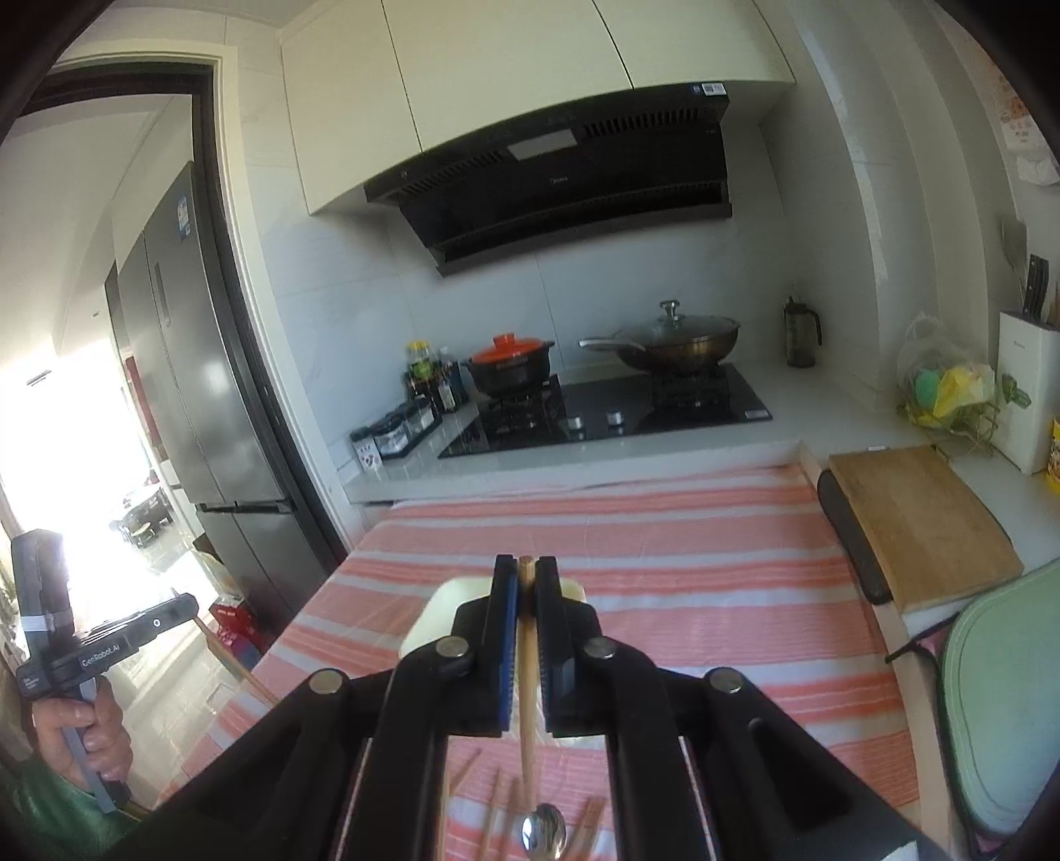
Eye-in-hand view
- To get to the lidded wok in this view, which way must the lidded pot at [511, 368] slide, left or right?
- Right
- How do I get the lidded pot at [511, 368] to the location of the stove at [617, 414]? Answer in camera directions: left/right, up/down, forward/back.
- 22.6 centimeters to the right, 12.6 centimeters down and 13.1 centimeters back
